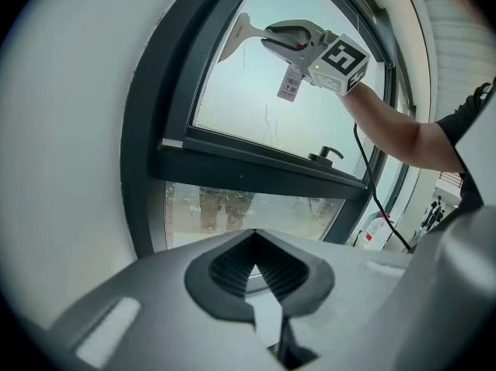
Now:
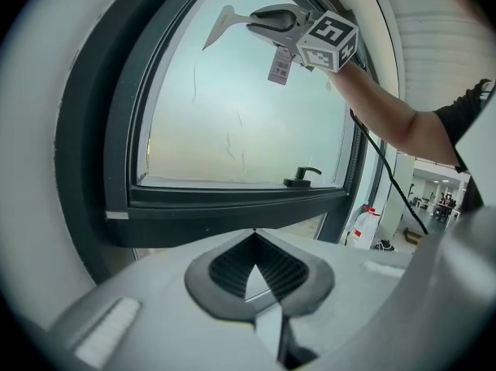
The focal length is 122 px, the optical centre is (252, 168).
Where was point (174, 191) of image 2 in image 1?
[222, 135]
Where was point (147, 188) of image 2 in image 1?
[201, 129]
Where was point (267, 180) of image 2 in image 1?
[294, 150]
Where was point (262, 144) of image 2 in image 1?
[293, 117]
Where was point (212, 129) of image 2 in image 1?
[254, 97]
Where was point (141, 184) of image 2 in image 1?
[196, 126]
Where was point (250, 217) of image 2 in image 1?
[277, 174]
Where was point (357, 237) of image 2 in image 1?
[367, 241]
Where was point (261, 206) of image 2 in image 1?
[289, 165]
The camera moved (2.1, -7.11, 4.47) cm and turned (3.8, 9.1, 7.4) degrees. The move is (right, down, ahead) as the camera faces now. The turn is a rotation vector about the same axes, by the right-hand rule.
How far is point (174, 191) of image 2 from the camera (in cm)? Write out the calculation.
Match in image 1: (222, 135)
Lens distortion: too large to triangulate
Depth by eye ≈ 16.5 cm
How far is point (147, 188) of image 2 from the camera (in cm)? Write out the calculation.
Match in image 1: (201, 129)
Lens distortion: too large to triangulate
Depth by eye ≈ 14.5 cm
